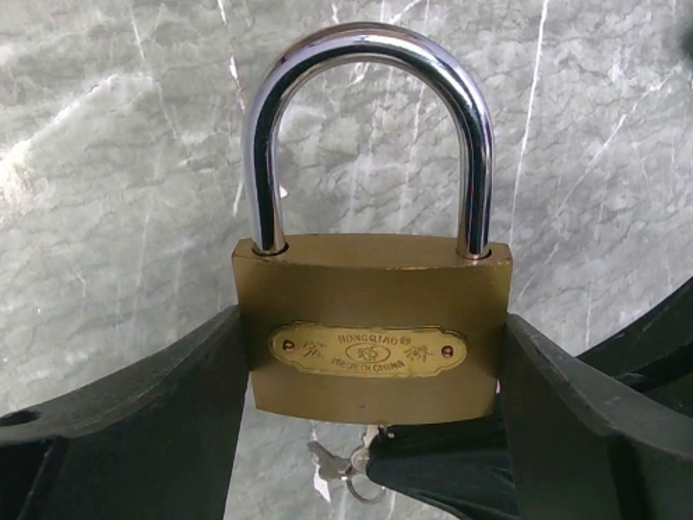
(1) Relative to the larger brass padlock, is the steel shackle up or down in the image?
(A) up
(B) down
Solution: (A)
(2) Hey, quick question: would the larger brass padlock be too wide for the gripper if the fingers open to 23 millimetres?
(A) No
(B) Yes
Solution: (B)
